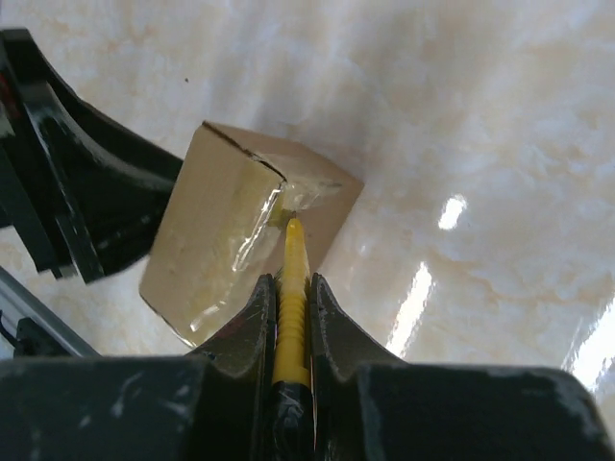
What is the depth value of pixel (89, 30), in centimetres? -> The camera is 38.7 centimetres from pixel (89, 30).
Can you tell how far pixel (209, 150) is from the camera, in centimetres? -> About 18.8 centimetres from the camera.
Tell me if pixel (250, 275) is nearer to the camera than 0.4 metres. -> Yes.
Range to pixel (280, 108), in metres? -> 0.286 metres from the camera.
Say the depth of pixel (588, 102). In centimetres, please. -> The camera is 19.6 centimetres from pixel (588, 102).
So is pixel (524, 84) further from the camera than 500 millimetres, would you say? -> No.
